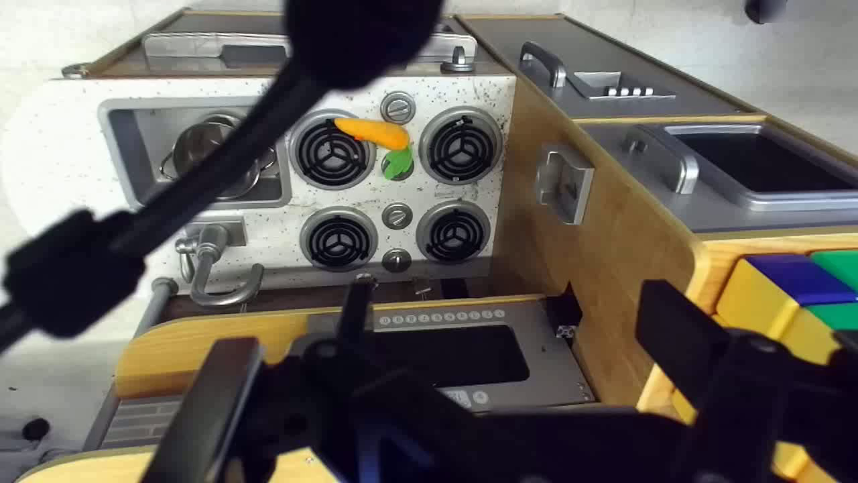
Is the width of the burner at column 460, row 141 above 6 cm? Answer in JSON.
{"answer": true}
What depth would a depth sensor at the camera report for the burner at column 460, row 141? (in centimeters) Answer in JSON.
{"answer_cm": 75.6}
